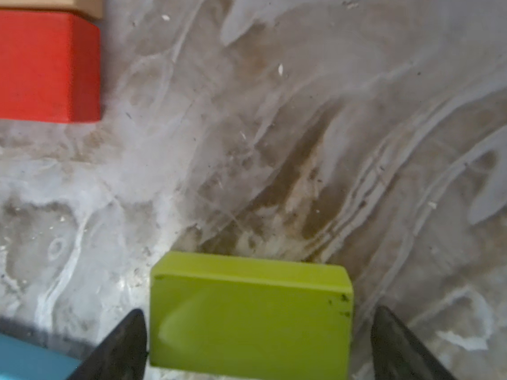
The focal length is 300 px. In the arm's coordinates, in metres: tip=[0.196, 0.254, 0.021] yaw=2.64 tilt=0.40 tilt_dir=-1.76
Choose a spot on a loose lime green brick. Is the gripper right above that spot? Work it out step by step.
Loose lime green brick: pixel (251, 333)
Spot straight below the gripper: (262, 325)
Offset right in the picture ≈ -0.002 m
Offset up in the picture ≈ 0.002 m
Picture right, in the arm's axes = (cos(yaw), sin(yaw)) = (cos(2.64), sin(2.64)) = (-0.877, 0.481)
Picture up, in the arm's axes = (-sin(yaw), cos(yaw)) = (-0.481, -0.877)
Move = offset right × picture right + offset up × picture up = -0.002 × (-0.877, 0.481) + 0.002 × (-0.481, -0.877) = (0.001, -0.003) m
Target = tip + move = (0.196, 0.254) + (0.001, -0.003) = (0.197, 0.251) m
Distance to move = √(0.001² + (-0.003)²) = 0.003 m
Lined up (within 0.02 m)? 0.003 < 0.02, so yes
